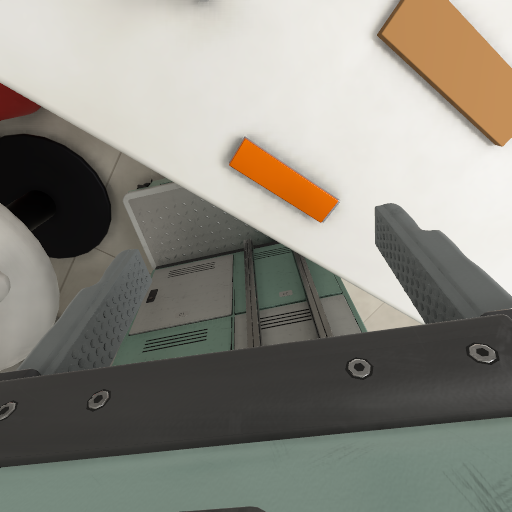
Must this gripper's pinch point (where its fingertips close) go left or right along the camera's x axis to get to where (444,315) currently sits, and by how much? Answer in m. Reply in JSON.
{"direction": "right", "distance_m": 0.053}

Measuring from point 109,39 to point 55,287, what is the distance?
0.582m

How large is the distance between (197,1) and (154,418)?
13.03 inches

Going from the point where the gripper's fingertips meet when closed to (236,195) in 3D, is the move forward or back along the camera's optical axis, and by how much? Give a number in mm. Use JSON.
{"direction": "forward", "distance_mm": 209}

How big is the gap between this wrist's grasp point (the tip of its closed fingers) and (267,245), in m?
0.880

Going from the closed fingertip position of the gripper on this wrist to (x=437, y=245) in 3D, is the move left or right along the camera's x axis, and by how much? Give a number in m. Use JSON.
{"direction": "right", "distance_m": 0.060}

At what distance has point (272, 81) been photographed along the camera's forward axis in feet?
1.008

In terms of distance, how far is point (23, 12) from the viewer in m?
0.272

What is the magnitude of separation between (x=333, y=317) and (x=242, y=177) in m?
0.433

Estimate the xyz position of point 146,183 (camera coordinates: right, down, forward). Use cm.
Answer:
(-35.8, -23.7, 104.3)

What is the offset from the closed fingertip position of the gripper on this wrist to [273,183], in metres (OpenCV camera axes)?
(0.019, -0.073, 0.190)

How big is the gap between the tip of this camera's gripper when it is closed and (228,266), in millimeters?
806

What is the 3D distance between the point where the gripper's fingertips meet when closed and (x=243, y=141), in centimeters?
20.0

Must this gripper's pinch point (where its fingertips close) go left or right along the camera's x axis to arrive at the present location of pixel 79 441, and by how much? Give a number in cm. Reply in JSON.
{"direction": "left", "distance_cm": 3.1}

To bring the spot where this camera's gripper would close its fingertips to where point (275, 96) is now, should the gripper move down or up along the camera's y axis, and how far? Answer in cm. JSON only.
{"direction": "up", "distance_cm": 15.2}

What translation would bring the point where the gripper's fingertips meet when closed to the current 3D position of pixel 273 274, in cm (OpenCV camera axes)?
(4.8, 5.5, 71.5)

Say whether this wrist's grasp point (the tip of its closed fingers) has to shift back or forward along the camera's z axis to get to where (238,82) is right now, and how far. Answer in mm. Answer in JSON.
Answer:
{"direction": "forward", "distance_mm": 153}

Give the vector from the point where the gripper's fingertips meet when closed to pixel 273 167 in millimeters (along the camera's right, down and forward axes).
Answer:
(19, -88, 181)

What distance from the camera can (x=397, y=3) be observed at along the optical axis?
282mm

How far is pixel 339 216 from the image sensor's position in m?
0.381
